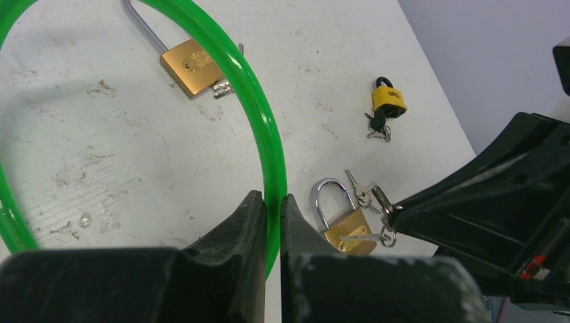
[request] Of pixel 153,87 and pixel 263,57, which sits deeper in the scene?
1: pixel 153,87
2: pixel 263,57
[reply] 2
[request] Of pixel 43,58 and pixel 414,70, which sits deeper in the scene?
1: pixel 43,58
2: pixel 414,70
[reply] 2
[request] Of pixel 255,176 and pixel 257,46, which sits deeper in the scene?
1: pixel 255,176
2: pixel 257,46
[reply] 2
